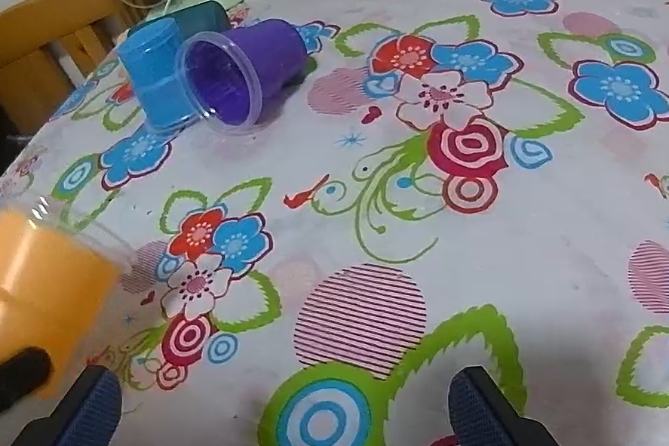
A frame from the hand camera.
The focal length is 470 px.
To fit around the purple cup at (268, 62), the fingers should spread 94 mm.
From the purple cup at (268, 62) to the orange cup at (46, 276) it is 215 mm.
Between the orange cup at (46, 276) and the purple cup at (268, 62), the one that comes first in depth is the orange cup.
The distance from the camera to the blue cup at (146, 55) is 322 mm.
